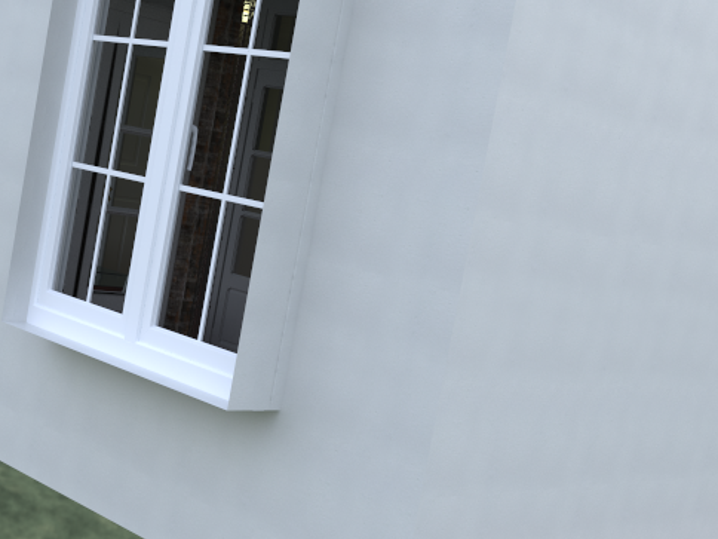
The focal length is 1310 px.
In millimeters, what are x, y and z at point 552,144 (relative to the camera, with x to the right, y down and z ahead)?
(648, -419, 4485)

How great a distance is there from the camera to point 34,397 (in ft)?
19.1

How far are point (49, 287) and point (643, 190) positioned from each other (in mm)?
2504

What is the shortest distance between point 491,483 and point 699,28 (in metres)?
1.87

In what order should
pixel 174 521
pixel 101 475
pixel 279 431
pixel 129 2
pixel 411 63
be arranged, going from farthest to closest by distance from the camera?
pixel 129 2
pixel 101 475
pixel 174 521
pixel 279 431
pixel 411 63

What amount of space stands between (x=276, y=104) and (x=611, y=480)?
15.2ft

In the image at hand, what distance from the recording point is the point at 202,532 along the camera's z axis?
5.01m

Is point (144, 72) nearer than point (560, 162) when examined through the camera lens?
No

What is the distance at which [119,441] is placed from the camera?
539cm

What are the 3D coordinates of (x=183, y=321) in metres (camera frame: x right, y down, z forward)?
(-0.98, 0.29, 7.30)

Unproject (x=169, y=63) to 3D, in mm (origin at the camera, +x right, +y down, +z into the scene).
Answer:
(-746, -814, 5149)

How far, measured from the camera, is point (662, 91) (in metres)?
4.92

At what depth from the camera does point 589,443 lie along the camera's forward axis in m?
5.01

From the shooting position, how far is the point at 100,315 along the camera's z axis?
5.34 m

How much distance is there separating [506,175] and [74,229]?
9.99 feet

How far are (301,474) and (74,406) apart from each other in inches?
55.0

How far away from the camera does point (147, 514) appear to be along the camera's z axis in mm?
5238

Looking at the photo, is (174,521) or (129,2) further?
(129,2)

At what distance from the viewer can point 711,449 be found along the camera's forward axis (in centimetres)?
572

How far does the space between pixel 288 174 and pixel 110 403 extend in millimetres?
1473

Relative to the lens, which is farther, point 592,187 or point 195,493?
point 195,493

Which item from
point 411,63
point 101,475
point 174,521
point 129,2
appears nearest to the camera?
point 411,63

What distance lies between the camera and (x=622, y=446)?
5.19 m
